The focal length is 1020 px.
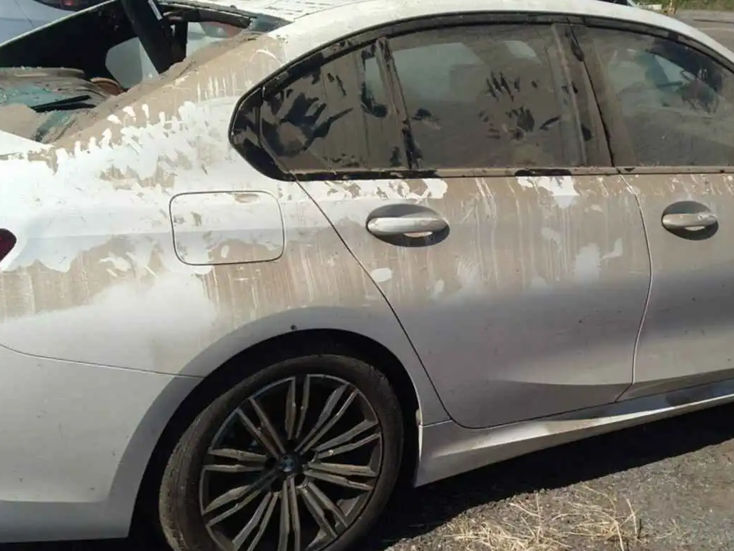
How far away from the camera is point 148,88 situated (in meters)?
2.68

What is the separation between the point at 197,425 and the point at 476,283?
89 centimetres

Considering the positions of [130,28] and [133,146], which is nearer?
[133,146]

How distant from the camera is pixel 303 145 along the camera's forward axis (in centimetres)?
275

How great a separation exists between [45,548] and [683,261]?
2177 mm

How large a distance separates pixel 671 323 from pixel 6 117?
2130 millimetres

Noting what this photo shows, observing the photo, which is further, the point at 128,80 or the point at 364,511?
the point at 128,80

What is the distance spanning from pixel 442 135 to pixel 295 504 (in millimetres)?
1129

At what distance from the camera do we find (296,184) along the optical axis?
106 inches

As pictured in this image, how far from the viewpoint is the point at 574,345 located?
3.16 metres

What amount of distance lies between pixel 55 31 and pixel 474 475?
2.19 m

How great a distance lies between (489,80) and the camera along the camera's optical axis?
3.13m

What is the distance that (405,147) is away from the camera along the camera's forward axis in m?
2.91

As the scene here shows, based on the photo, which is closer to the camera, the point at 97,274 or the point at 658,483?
the point at 97,274

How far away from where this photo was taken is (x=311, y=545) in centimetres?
286

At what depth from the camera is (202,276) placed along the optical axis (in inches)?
98.0

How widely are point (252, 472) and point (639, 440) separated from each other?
181 centimetres

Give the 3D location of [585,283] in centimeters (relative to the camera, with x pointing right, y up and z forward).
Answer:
(67, -2, 311)

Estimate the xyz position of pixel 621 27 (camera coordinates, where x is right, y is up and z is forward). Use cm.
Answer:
(84, 81, 343)

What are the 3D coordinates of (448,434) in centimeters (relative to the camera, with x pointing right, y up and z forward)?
(24, -47, 302)

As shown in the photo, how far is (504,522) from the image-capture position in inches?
127

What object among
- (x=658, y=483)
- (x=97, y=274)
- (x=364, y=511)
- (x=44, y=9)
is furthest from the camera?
(x=44, y=9)

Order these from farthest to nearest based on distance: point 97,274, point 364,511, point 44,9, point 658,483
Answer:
1. point 44,9
2. point 658,483
3. point 364,511
4. point 97,274
